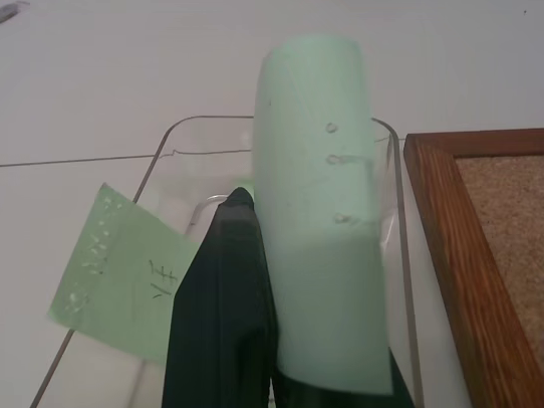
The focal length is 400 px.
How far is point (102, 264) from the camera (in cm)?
15.8
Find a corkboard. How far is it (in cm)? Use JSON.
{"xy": [505, 185], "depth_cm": 17.2}
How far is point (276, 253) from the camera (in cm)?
6.2
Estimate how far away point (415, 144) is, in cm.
19.1
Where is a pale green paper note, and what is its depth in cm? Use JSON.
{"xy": [313, 154], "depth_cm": 6.2}
